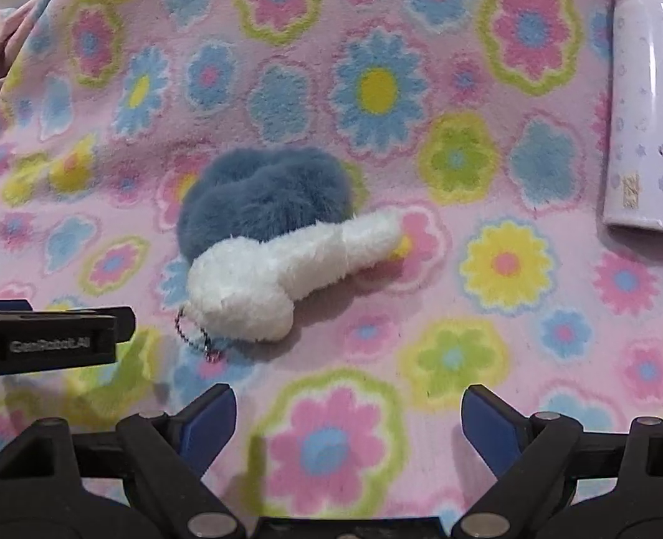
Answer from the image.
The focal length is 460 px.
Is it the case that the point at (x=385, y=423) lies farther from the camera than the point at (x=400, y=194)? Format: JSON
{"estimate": false}
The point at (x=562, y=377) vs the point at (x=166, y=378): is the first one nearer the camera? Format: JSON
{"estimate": true}
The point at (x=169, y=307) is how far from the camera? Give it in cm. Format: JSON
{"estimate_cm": 26}
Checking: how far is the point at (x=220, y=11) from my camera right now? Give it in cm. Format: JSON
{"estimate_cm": 29}
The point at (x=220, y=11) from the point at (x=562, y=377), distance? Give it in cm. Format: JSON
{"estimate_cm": 31}
